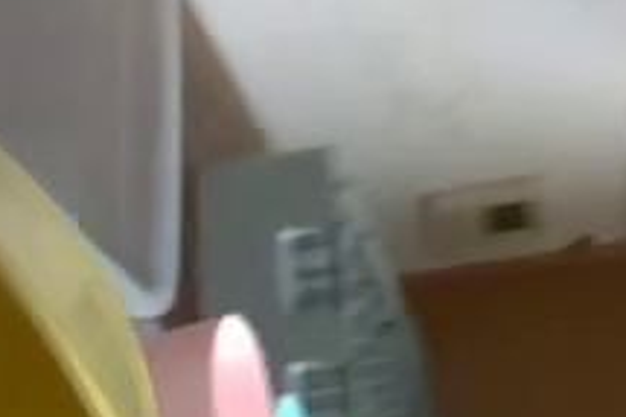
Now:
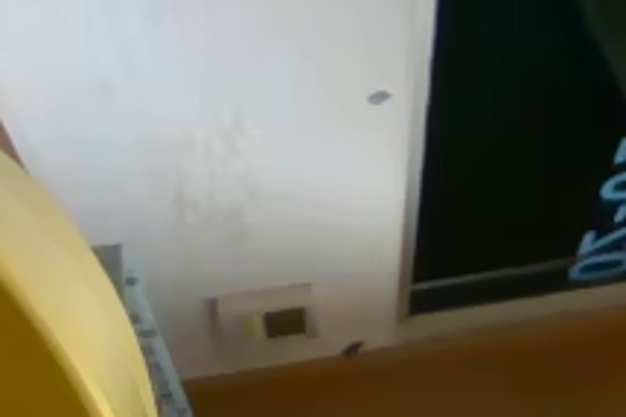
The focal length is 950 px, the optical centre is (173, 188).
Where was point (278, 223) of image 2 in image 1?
[500, 113]
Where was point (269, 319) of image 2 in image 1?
[489, 213]
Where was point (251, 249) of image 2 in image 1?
[470, 141]
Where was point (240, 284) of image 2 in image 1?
[459, 177]
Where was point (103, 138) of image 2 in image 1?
[309, 32]
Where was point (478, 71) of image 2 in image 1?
out of view
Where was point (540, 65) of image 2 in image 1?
out of view
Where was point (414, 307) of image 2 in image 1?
out of view
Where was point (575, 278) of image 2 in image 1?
out of view
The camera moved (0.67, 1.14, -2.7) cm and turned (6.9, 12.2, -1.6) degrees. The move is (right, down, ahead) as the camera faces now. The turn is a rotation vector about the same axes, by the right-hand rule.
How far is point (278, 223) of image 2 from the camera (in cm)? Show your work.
In image 1: (500, 113)
Lens distortion: small
Without the rotation = (500, 113) rotated by (-6.9, -12.2, 1.6) degrees = (286, 235)
Shift in y = 235 - 223 = 12 px
Pixels from centre = 235 - 188 = 47 px
Depth = (focal length × move down - pixels from centre × move ahead) / shift = (950 × 1.14 - 47 × (-2.7)) / 12 = (1083 - (-126.9)) / 12 = 1209.9 / 12 = 100.8 cm
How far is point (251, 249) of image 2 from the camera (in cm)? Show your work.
In image 1: (470, 141)
Lens distortion: small
Without the rotation = (470, 141) rotated by (-6.9, -12.2, 1.6) degrees = (258, 261)
Shift in y = 261 - 249 = 12 px
Pixels from centre = 261 - 188 = 73 px
Depth = (focal length × move down - pixels from centre × move ahead) / shift = (950 × 1.14 - 73 × (-2.7)) / 12 = (1083 - (-197.1)) / 12 = 1280.1 / 12 = 106.7 cm
